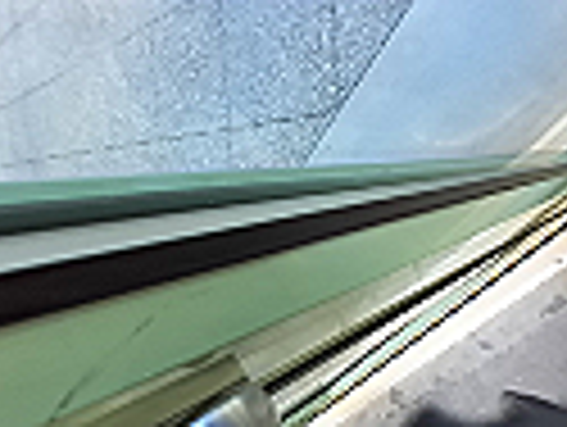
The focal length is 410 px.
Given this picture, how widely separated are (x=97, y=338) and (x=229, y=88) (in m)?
1.25

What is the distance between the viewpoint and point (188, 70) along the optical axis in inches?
55.86

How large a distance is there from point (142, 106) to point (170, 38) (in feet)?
0.99

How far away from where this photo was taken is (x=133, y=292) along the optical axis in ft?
0.50

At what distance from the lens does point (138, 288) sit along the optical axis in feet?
0.50

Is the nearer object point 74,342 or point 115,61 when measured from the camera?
point 74,342

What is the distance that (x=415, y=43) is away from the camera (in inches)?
37.27

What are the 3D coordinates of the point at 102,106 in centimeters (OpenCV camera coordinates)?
(-77.0, -45.6, 180.7)

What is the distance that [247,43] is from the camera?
1.24m

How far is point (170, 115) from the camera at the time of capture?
152.7 centimetres

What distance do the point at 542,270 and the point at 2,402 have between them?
98.3cm

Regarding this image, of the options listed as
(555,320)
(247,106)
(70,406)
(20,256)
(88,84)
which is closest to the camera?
(20,256)

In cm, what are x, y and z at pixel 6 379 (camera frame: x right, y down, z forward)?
(-8.6, 5.2, 13.4)

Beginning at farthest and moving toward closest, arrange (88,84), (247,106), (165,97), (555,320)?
1. (88,84)
2. (165,97)
3. (247,106)
4. (555,320)

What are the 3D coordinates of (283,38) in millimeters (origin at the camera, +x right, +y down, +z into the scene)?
(1, -494, 1159)

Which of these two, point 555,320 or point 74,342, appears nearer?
point 74,342

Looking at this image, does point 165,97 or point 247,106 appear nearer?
point 247,106

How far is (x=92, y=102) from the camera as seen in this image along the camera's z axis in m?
1.85

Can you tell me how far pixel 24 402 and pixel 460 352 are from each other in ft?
3.54

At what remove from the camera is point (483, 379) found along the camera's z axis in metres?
0.99

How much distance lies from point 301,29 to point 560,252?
2.771 ft

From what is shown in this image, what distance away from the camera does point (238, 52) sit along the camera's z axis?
4.158 ft
